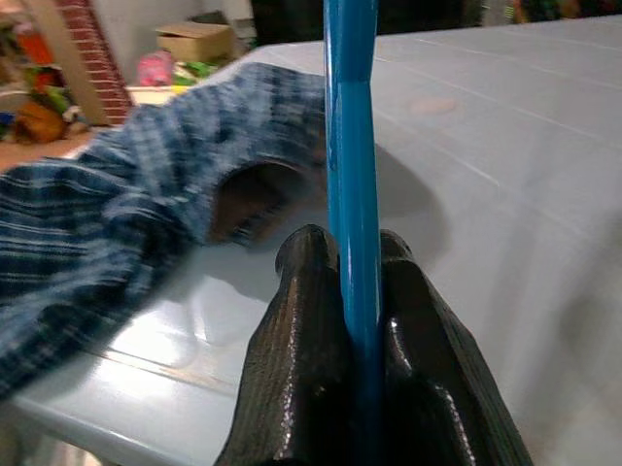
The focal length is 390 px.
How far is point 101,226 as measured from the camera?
27.6cm

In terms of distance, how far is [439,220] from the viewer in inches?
10.74

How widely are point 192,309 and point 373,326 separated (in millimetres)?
187

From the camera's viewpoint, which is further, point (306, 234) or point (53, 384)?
point (53, 384)

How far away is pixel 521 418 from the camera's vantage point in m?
0.160

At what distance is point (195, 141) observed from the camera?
27.4 cm

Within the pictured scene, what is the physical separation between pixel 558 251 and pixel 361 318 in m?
0.222

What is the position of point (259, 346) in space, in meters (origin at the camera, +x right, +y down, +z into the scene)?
(-0.008, 0.018, 0.063)

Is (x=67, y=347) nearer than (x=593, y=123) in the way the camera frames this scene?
Yes

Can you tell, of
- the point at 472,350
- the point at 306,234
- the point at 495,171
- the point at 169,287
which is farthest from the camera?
the point at 495,171

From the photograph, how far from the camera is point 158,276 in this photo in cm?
25.6

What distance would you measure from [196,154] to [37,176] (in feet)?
0.383

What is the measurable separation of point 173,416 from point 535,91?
486mm

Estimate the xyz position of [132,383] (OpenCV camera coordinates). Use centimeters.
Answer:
(-8.6, 7.5, 19.4)

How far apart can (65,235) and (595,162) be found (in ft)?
1.312

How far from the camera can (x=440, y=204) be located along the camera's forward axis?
0.288 meters

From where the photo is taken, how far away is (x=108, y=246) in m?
0.263

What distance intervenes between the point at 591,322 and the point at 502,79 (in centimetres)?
40.1

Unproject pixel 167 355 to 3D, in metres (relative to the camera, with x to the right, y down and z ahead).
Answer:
(-0.073, 0.065, 0.205)

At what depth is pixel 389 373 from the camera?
0.061 m

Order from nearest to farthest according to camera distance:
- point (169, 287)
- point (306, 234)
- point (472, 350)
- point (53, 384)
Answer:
point (472, 350) < point (306, 234) < point (53, 384) < point (169, 287)

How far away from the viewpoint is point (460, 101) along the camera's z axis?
0.452 metres

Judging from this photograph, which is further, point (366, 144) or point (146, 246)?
point (146, 246)
